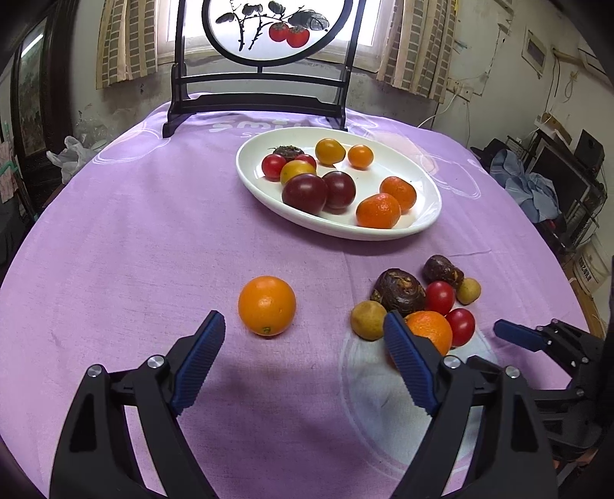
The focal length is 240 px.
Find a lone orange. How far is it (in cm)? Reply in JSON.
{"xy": [267, 306], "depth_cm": 13.4}
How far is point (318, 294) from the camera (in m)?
0.179
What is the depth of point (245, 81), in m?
0.822
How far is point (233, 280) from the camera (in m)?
0.176
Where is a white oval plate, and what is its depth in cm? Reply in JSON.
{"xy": [426, 219], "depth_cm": 21.7}
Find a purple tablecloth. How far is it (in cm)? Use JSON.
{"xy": [134, 238], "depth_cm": 18.3}
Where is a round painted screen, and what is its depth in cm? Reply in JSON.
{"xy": [265, 96], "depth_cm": 39.6}
